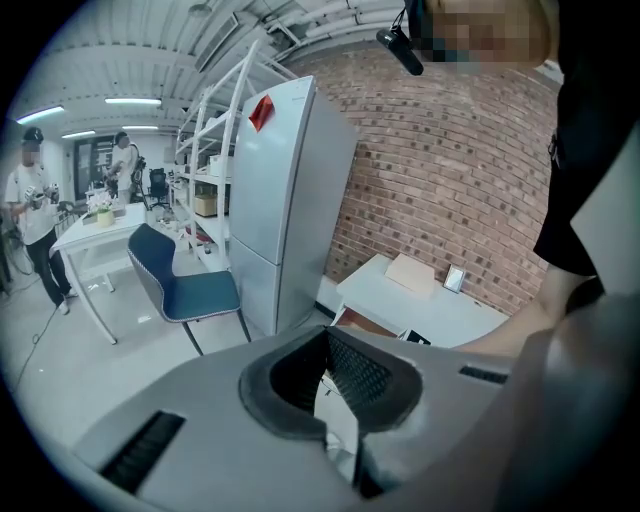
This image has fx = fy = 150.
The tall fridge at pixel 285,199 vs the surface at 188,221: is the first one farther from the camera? no
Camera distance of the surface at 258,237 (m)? That's 0.731 metres.
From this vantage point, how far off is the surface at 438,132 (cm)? Close to 61.3 centimetres.
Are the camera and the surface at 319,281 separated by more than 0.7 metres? yes
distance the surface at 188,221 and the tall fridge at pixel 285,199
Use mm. Roughly 2236 millimetres in a straight line.
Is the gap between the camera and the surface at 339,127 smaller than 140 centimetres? yes
